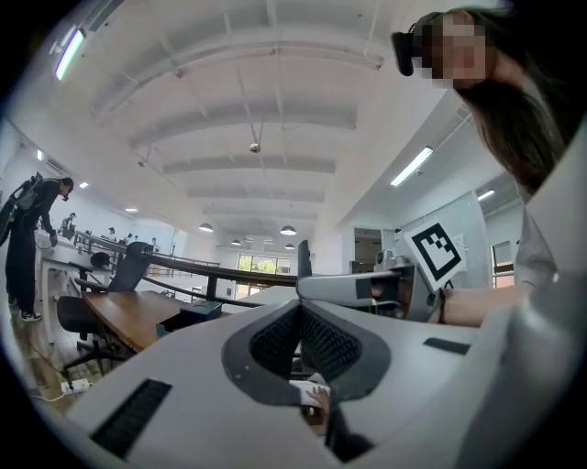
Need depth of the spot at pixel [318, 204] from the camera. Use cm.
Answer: about 473 cm
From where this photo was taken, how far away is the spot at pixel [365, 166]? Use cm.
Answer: about 177 cm
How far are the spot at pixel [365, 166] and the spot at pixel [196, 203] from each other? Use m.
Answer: about 5.99 m
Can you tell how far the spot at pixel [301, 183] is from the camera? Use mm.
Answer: about 3896 mm
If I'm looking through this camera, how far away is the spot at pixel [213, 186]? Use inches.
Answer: about 162 in
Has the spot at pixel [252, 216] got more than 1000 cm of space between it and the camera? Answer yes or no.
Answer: no
